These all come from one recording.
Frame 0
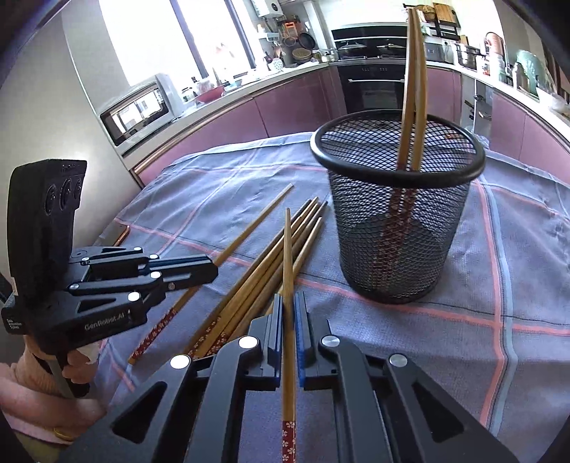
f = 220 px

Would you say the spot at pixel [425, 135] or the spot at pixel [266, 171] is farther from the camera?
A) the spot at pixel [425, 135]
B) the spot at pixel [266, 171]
B)
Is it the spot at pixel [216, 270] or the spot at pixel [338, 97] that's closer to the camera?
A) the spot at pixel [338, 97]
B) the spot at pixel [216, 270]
B)
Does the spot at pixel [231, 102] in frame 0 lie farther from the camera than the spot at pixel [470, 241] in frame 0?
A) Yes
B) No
A)
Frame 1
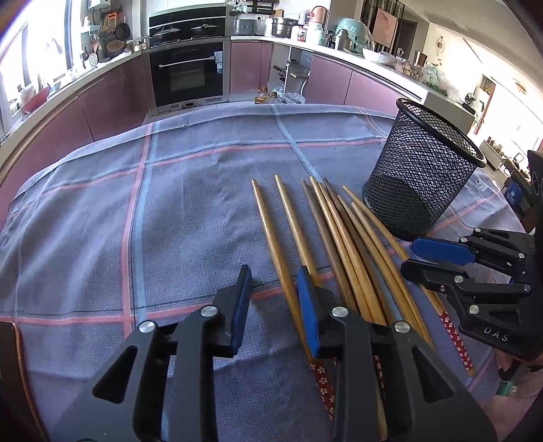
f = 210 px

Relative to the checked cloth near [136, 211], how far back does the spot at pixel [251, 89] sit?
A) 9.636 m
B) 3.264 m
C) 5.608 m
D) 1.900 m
D)
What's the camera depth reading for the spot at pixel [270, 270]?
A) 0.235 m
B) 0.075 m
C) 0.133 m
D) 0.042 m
C)
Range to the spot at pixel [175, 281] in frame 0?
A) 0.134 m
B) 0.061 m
A)
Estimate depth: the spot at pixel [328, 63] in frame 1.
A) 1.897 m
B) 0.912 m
B)
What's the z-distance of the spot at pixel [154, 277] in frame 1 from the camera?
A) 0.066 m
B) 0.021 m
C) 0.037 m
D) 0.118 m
D)
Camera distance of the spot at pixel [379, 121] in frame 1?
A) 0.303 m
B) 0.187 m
A)
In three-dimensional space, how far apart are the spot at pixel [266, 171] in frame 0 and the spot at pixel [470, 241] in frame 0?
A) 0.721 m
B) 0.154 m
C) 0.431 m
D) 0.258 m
D)
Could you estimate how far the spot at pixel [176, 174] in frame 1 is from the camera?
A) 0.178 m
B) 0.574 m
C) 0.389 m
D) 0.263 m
A)
